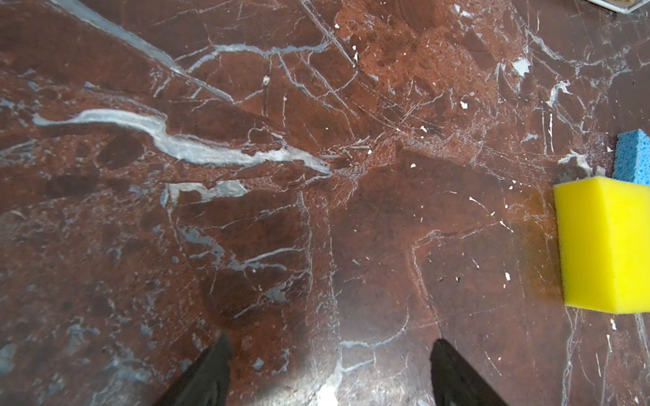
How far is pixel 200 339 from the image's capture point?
0.125m

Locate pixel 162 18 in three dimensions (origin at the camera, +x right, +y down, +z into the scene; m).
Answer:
(-0.079, -0.084, 0.136)

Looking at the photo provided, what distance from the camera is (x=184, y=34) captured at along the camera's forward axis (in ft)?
0.456

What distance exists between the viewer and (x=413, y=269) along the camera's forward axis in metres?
0.166

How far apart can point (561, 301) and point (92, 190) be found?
0.966ft

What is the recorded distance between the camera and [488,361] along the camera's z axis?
0.176 meters

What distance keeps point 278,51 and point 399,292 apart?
0.143 m

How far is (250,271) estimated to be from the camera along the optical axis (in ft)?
0.446

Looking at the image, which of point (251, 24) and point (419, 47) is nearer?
point (251, 24)

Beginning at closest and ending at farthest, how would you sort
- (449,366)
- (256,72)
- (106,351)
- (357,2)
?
(449,366) → (106,351) → (256,72) → (357,2)

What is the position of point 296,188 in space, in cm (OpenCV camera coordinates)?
(-1.5, -0.7, 14.8)

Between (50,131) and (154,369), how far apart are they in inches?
3.96

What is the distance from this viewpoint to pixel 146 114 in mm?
129

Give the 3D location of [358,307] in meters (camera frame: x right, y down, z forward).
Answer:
(0.018, 0.052, 0.152)

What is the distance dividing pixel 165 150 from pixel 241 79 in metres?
0.050

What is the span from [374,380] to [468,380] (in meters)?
0.089

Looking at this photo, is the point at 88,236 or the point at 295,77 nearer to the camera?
the point at 88,236

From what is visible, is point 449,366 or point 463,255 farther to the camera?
point 463,255

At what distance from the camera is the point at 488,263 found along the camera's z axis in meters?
0.186

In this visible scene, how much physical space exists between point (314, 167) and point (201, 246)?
2.63 inches

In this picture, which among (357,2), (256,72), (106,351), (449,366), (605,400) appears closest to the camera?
(449,366)

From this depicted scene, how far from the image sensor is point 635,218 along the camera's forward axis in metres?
0.200

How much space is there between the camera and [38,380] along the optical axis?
4.20 inches
